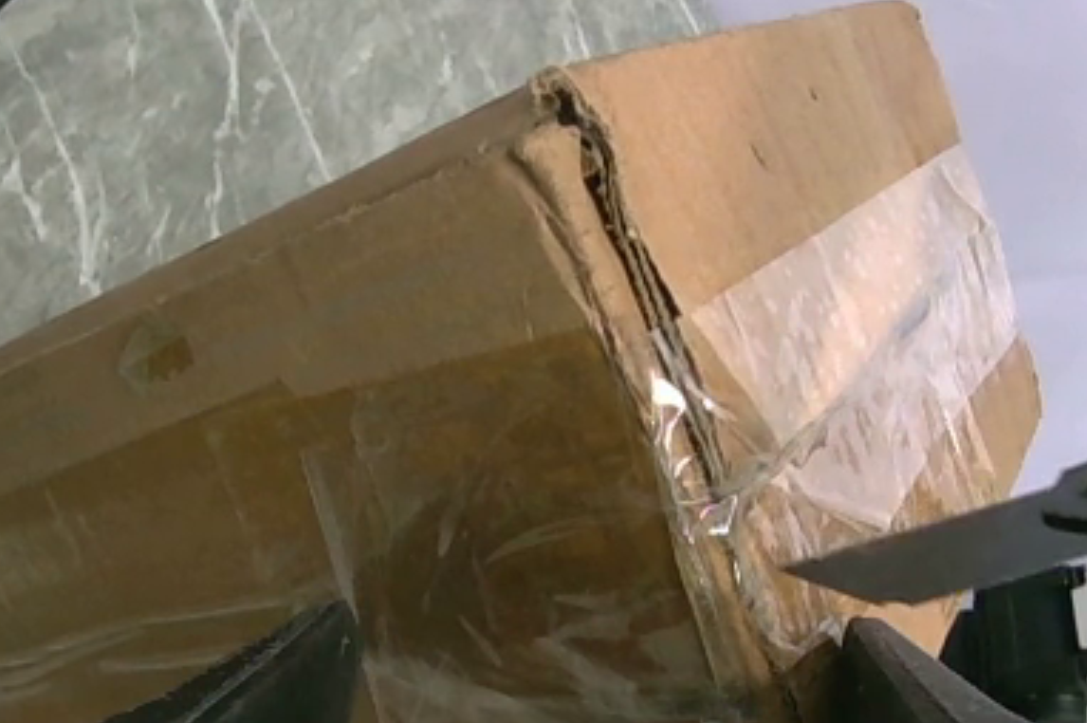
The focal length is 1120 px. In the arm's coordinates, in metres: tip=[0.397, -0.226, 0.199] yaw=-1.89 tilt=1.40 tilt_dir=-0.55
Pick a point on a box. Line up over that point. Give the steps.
Box: pixel (653, 334)
Going straight down, the gripper lands at: (589, 637)
Error right in the image: about -0.028 m, ignoring height (the point only appears right of the landing spot because of the viewpoint)
Error up in the image: about 0.022 m
Image right, in the arm's axes = (cos(yaw), sin(yaw)) = (cos(-1.89), sin(-1.89)) = (-0.314, -0.949)
Image up, in the arm's axes = (-sin(yaw), cos(yaw)) = (0.949, -0.314)
Move = error right * image right + error up * image up = -0.028 * (-0.314, -0.949) + 0.022 * (0.949, -0.314) = (0.030, 0.020) m
Target = tip + move = (0.397, -0.226) + (0.030, 0.020) = (0.427, -0.206) m
Length of the move = sqrt(0.030^2 + 0.020^2) = 0.036 m
Lined up before the move (within 0.02 m)? 0.036 >= 0.02, so no
